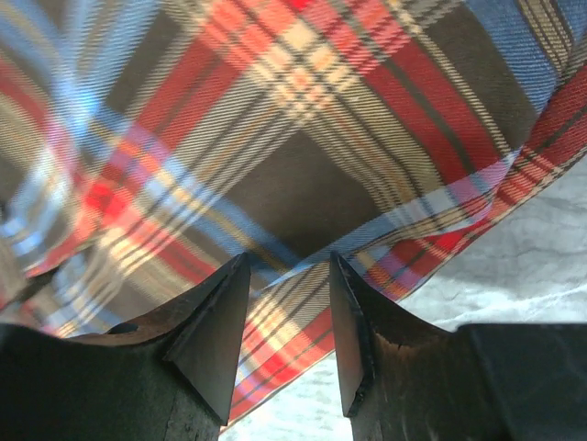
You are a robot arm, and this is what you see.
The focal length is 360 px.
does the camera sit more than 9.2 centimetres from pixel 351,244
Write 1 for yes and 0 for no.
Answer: 1
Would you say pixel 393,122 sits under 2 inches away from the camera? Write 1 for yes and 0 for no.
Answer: 0
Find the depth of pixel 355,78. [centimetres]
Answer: It's roughly 10.6 centimetres from the lens.
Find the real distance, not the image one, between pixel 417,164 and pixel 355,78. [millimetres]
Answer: I'd say 33 millimetres.
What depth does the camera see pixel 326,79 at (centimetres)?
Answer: Roughly 10.8 centimetres from the viewpoint.
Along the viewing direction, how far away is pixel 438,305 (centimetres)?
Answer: Pixel 438,305 sits about 15.5 centimetres away.
